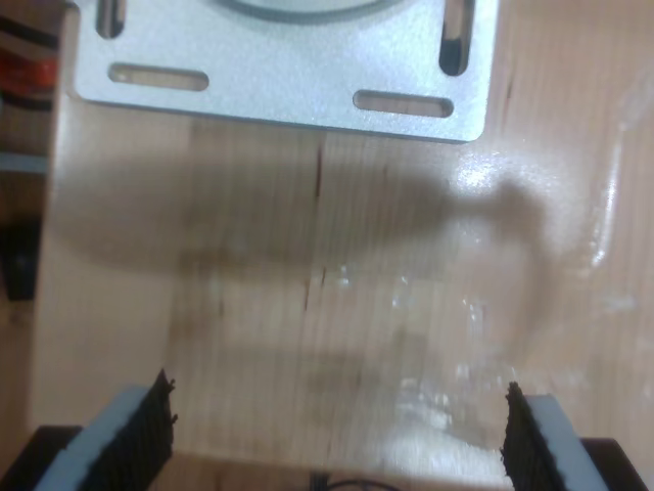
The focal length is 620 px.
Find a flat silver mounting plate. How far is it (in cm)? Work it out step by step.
Pixel: (296, 87)
Edges: (74, 71), (491, 71)
Size in the image = 491 - 74 = 417 px
True size ≈ 13.4 cm
Distance = focal length · true size / size in the image = 620 · 13.4 / 417 = 19.9 cm
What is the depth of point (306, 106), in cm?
20.3
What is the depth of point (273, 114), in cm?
20.4
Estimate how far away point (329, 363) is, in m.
0.22
